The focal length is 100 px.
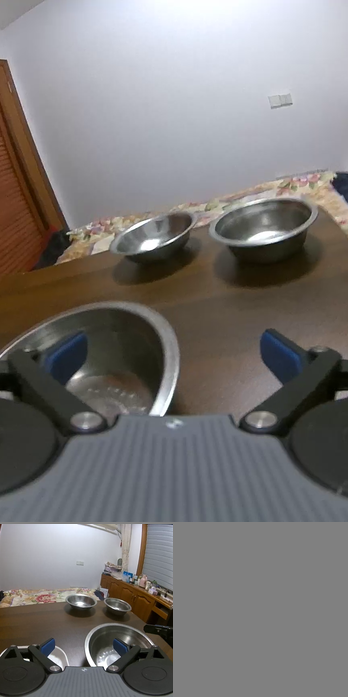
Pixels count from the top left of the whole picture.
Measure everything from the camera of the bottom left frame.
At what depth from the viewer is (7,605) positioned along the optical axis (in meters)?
0.781

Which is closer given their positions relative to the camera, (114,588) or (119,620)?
(119,620)

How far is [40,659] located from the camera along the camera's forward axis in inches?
2.57

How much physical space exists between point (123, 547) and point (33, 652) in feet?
7.906

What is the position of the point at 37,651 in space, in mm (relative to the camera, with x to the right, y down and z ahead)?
(-46, 37, 77)

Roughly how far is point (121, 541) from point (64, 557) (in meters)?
1.502

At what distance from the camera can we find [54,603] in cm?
43.1

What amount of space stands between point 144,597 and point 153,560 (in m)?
0.892

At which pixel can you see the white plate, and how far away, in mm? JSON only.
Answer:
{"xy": [58, 656], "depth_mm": 177}

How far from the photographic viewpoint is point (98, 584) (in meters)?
2.365

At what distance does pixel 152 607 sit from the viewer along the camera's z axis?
3.631 feet

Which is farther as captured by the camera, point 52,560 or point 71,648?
point 52,560

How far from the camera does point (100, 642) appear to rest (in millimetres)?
223

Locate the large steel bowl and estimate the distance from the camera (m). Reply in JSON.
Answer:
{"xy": [103, 643], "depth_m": 0.228}

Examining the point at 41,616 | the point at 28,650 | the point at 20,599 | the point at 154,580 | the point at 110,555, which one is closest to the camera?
the point at 28,650

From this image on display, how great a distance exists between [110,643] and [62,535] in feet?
7.027

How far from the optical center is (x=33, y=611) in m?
0.350

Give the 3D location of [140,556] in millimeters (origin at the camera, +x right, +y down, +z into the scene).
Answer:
(1074, -1095, 1563)

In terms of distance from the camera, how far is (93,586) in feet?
7.741
